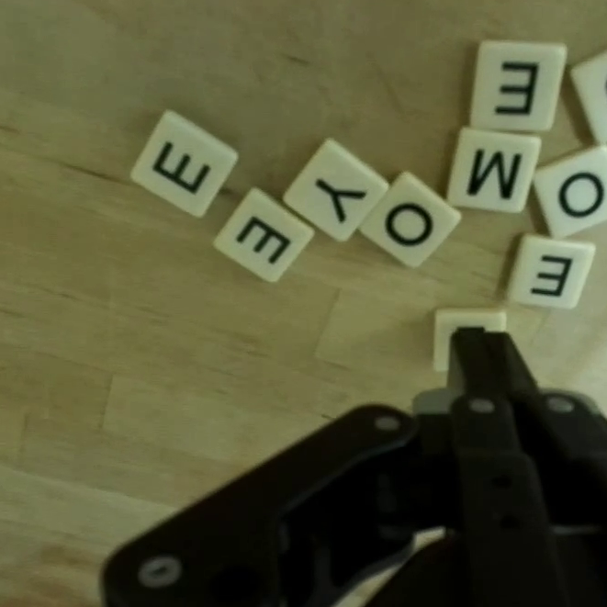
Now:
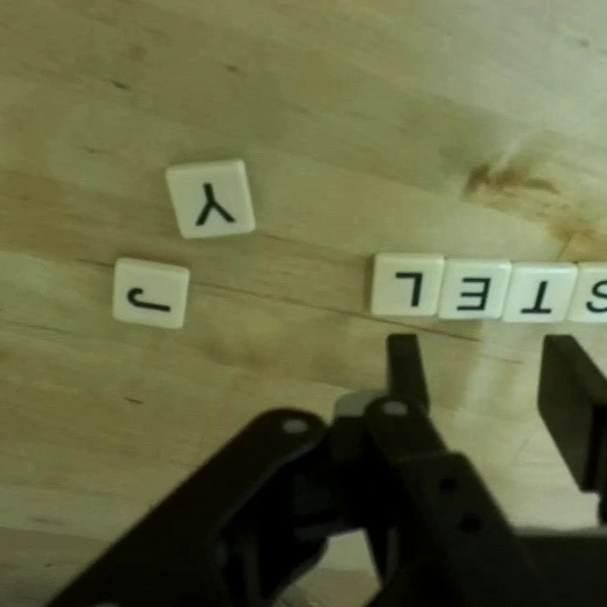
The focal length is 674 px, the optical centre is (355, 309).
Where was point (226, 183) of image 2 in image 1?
hidden
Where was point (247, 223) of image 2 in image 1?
hidden
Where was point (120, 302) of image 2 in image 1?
hidden
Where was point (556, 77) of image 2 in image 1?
out of view
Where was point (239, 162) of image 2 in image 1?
hidden
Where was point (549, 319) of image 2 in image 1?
out of view
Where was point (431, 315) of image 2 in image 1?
hidden
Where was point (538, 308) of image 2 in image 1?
out of view
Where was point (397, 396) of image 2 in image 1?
on the gripper
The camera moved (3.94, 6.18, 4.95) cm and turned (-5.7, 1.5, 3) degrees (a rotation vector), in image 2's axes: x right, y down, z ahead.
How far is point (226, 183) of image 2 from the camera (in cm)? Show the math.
Match in image 1: hidden, so can't triangulate
Depth ≈ 16.0 cm
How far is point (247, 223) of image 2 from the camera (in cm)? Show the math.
Match in image 1: hidden, so can't triangulate
Depth ≈ 16.6 cm
